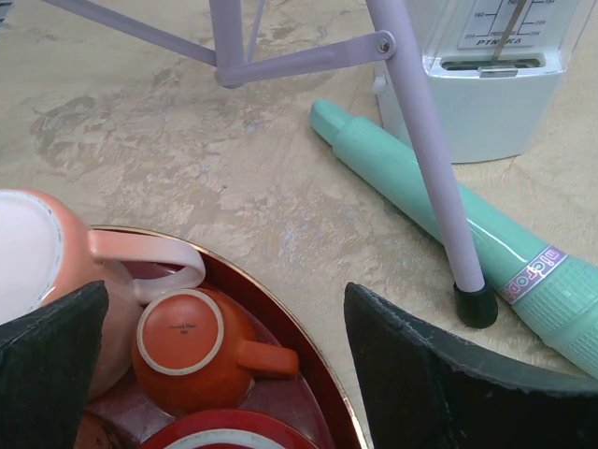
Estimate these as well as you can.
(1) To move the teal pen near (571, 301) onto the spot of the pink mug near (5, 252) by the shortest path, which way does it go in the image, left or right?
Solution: Left.
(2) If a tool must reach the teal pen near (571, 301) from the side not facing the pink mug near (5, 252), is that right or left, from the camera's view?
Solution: Right.
